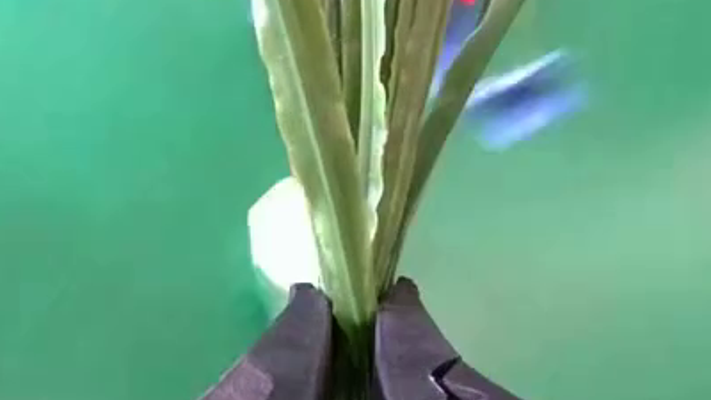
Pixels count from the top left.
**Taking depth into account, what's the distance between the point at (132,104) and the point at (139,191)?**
4 cm

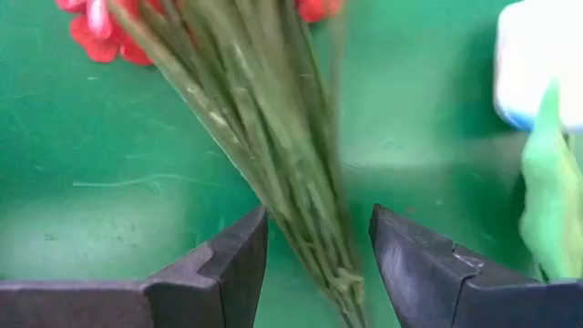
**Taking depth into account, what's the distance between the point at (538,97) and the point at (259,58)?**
9 cm

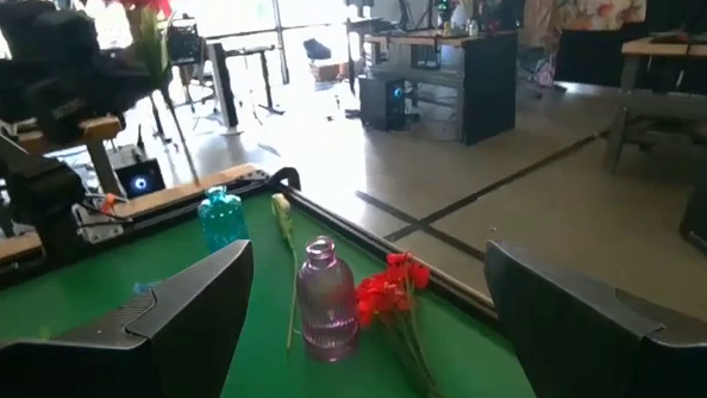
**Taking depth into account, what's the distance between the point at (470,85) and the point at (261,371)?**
326 cm

